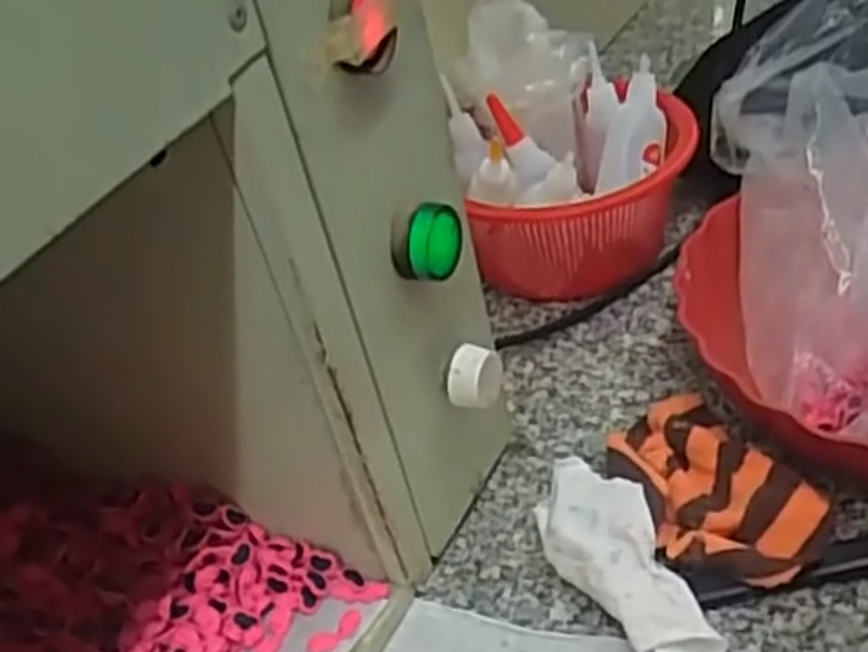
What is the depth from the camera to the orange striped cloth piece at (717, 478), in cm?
45.2
